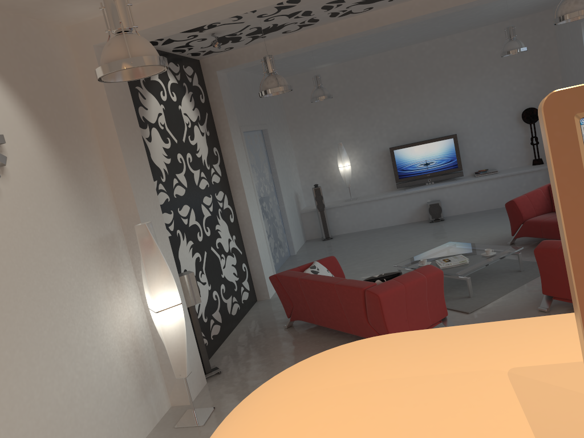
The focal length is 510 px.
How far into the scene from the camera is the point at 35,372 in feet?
10.8

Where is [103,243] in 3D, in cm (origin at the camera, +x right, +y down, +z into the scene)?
(-157, 20, 422)

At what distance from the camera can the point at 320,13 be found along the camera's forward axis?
5767 mm

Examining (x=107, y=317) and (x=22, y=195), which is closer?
(x=22, y=195)

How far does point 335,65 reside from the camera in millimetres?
10676

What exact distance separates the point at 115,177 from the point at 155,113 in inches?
51.9

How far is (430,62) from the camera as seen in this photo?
10.2 m

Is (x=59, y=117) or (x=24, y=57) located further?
(x=59, y=117)

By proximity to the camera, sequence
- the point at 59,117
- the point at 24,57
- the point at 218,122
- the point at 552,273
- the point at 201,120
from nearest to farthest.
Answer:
the point at 24,57 < the point at 59,117 < the point at 552,273 < the point at 201,120 < the point at 218,122

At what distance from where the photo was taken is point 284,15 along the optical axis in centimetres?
551

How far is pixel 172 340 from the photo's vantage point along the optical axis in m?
4.25

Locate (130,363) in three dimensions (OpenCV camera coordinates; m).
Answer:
(-1.37, 1.22, 4.29)

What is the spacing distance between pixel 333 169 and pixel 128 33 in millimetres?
8701

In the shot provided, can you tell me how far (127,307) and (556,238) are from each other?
543 centimetres

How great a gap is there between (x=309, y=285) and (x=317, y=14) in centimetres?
308

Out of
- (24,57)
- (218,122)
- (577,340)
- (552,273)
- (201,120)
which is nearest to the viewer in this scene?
(577,340)

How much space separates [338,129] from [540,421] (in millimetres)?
10492

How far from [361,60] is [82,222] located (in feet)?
26.1

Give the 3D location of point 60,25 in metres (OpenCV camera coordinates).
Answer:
(-1.91, -1.59, 4.17)

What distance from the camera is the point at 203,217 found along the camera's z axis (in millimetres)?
6160

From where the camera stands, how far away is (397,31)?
27.0ft

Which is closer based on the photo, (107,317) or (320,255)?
(107,317)

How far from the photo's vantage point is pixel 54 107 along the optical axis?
3.93 meters
